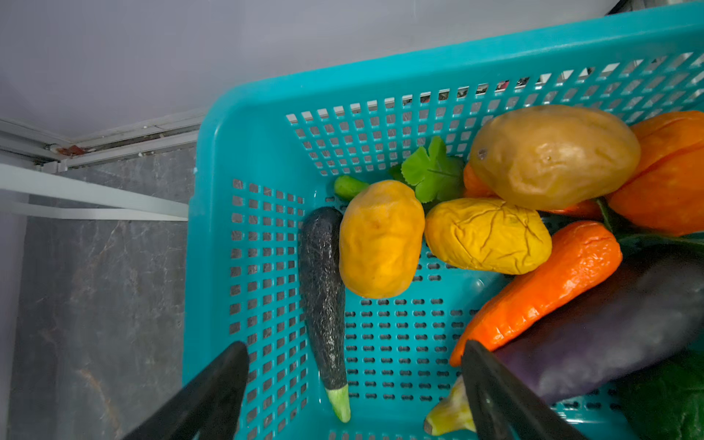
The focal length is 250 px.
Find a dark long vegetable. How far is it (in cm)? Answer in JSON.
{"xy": [323, 296], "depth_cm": 19.2}
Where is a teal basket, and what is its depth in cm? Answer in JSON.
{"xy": [213, 229], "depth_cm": 14.3}
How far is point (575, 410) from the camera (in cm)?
18.4
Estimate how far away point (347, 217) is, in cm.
17.5
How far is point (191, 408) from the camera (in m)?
0.063
